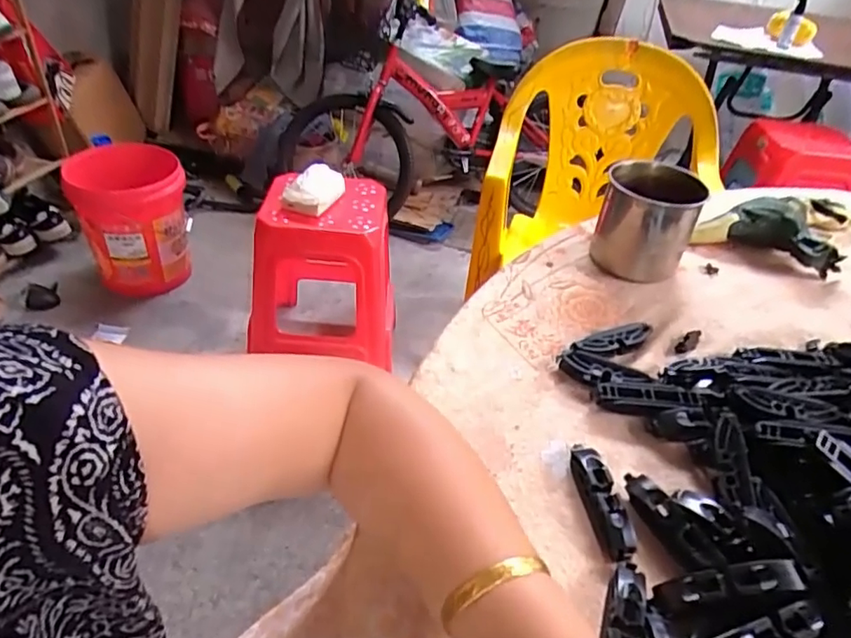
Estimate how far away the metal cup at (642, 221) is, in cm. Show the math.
Endpoints: (661, 163), (631, 281)
Actual size: about 12.5 cm
Size in pixels = sqrt((661 - 631)^2 + (281 - 163)^2) = 122 px
Focal length: about 560 px
Distance from the camera = focal length * actual size / size in pixels = 560 * 12.5 / 122 = 57.4 cm
